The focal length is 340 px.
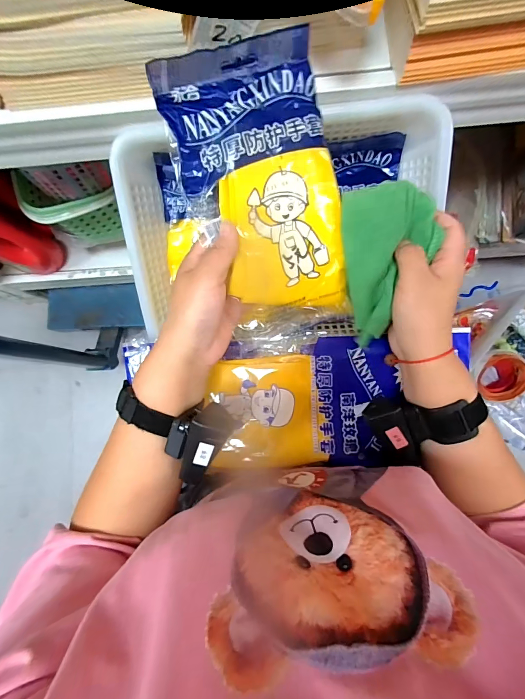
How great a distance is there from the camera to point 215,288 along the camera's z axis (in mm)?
270

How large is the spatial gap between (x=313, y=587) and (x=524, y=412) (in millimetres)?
695

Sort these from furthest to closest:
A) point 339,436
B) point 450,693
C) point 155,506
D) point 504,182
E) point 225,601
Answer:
point 504,182 → point 339,436 → point 155,506 → point 225,601 → point 450,693

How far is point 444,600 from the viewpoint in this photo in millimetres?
173

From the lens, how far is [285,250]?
0.292m

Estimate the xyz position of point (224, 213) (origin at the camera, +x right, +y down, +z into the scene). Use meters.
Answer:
(-0.031, -0.113, 0.280)

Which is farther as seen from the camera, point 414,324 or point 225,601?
point 414,324

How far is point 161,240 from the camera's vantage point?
1.401ft

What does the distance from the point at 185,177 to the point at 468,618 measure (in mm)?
325

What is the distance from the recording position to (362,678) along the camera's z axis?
0.149 m

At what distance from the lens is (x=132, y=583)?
195 mm

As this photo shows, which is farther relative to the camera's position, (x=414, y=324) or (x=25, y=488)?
(x=25, y=488)

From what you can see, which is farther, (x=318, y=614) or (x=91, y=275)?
(x=91, y=275)

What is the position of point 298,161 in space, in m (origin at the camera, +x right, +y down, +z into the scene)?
(0.029, -0.152, 0.274)

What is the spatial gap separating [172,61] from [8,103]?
0.211 meters

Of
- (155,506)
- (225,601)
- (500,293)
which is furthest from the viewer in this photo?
(500,293)

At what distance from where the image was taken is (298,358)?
37.0 cm

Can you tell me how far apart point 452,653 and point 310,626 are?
0.216ft

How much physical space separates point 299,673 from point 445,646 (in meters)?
0.071

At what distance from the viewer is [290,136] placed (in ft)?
0.882

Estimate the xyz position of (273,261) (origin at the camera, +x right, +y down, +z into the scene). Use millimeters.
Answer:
(9, -77, 295)

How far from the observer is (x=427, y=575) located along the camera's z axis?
0.603ft

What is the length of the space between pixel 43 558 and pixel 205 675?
188mm
